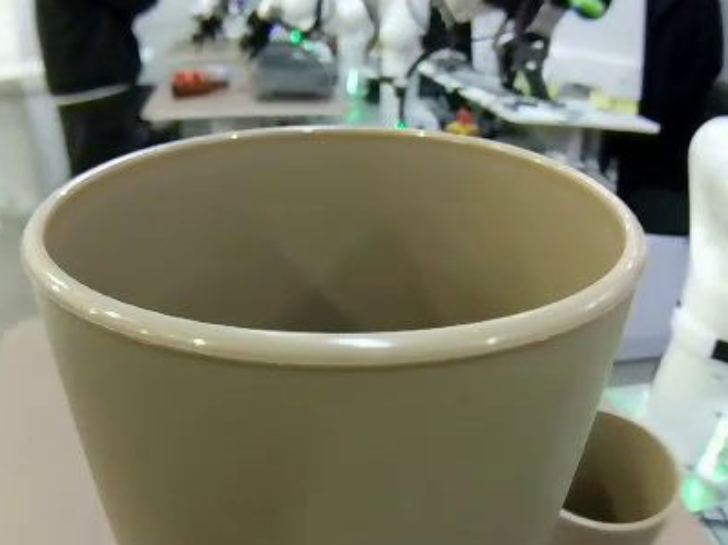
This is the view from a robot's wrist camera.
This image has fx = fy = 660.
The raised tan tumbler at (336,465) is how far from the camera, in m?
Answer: ~0.059 m.
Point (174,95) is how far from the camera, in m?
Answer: ~1.916 m.
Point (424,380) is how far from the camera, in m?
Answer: ~0.056 m.
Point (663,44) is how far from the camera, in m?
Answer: ~1.924 m.
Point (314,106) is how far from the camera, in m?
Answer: ~1.816 m.
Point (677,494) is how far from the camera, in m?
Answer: ~0.268 m.
